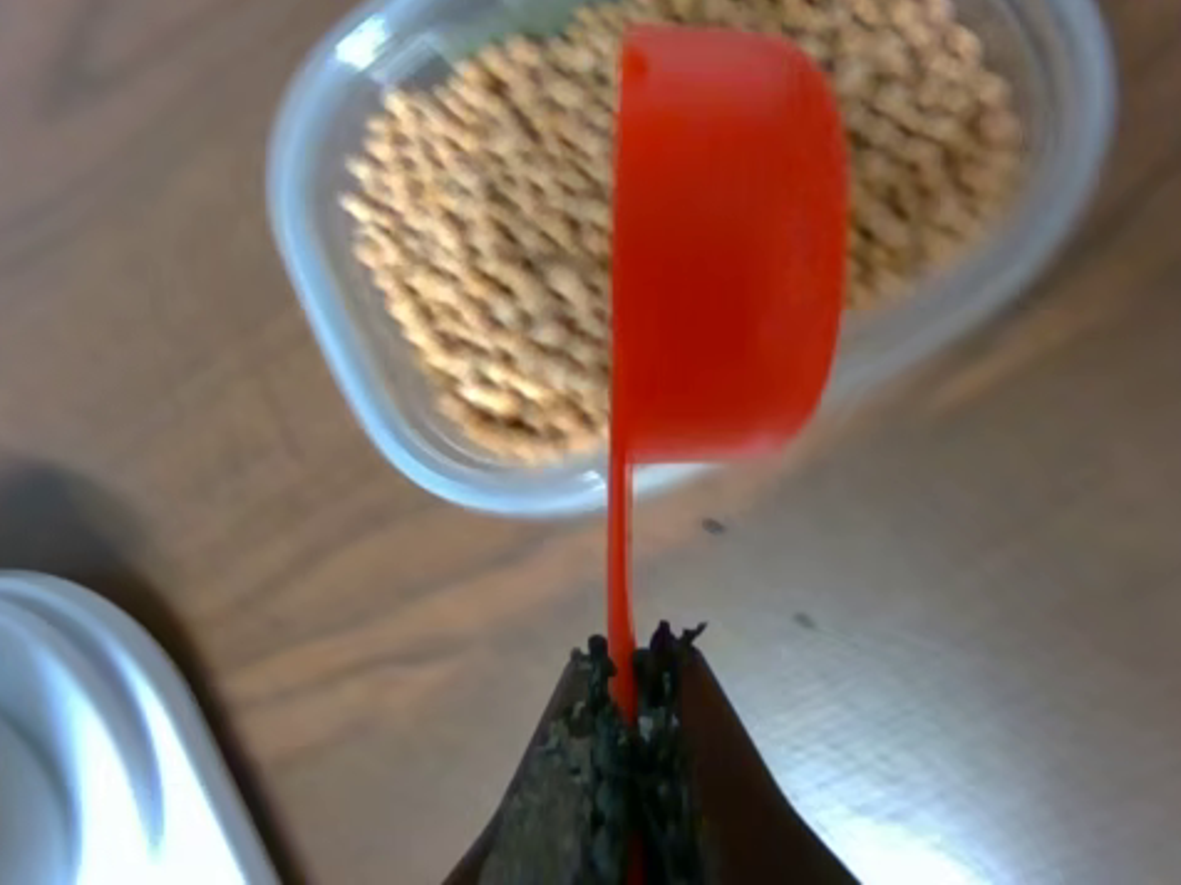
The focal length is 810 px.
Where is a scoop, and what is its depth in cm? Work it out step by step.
Pixel: (730, 199)
Edges: (613, 373), (824, 377)
Span in pixels = √((824 − 613)² + (377 − 373)²) = 211 px
Physical span ≈ 2.8 cm
Depth = focal length × physical span / span in pixels = 810 × 2.8 / 211 = 10.7 cm
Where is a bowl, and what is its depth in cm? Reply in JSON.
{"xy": [1038, 28], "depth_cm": 14.5}
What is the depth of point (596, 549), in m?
0.24
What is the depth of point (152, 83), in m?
0.28
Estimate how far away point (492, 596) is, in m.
0.24
